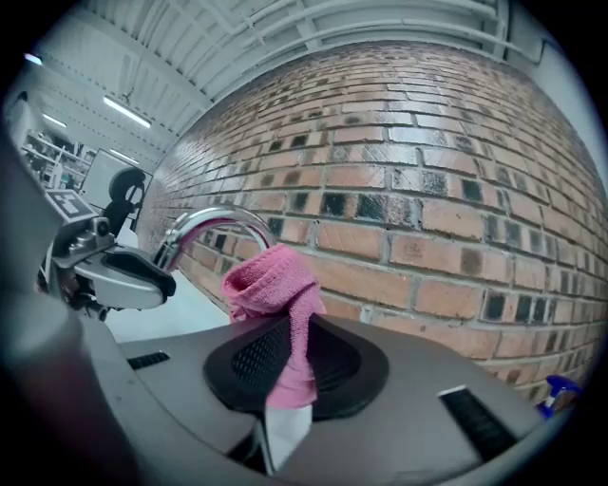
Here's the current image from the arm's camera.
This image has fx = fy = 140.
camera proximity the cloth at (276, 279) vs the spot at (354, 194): cloth at (276, 279)
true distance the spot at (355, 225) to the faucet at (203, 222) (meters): 0.21
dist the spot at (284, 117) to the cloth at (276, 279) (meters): 0.55
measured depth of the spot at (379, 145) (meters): 0.24
